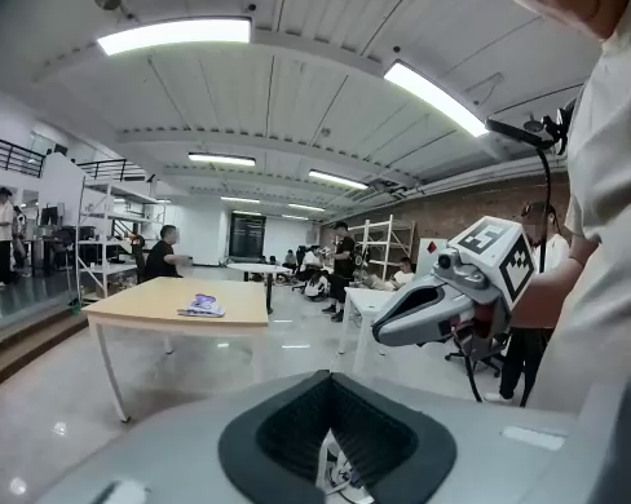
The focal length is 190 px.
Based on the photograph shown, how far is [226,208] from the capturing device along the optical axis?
632.8cm

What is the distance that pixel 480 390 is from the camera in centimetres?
126.4

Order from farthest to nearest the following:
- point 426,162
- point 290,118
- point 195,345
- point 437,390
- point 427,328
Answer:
point 426,162 > point 290,118 > point 195,345 > point 437,390 > point 427,328

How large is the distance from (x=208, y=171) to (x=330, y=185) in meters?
3.229

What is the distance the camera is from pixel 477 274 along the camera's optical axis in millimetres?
164

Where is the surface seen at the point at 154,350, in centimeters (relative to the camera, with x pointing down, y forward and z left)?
(97.5, 156.3, 171.0)

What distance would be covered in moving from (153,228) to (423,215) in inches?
239.18

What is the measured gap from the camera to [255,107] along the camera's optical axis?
7.669 ft

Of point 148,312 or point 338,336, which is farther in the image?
point 338,336

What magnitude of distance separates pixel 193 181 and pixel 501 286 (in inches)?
271.11

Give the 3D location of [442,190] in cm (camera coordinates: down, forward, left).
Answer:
(-119.2, 317.0, -231.2)

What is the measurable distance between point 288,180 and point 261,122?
2500mm

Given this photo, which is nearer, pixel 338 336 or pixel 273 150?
pixel 338 336

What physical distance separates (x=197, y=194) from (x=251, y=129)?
161.70 inches

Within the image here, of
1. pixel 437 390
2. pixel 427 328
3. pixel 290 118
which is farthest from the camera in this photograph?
pixel 290 118

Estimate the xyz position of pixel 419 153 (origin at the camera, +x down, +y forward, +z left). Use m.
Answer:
(-1.701, 2.901, -1.701)

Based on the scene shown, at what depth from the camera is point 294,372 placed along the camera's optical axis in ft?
5.378

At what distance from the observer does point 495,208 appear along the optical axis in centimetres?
229.1

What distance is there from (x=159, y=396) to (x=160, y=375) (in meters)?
0.279

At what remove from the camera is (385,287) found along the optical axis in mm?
3144

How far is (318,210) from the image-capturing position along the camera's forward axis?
6.241 metres

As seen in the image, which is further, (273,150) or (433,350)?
(273,150)

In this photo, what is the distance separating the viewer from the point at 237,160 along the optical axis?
3238mm
